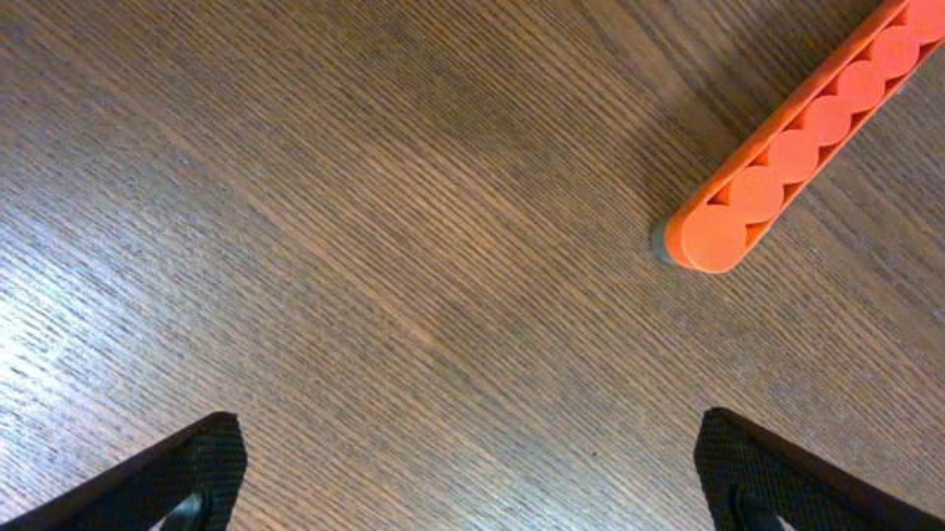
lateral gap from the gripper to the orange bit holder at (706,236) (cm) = 6.2 to the right
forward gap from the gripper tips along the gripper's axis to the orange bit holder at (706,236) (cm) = 4.6
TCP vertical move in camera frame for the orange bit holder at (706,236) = up
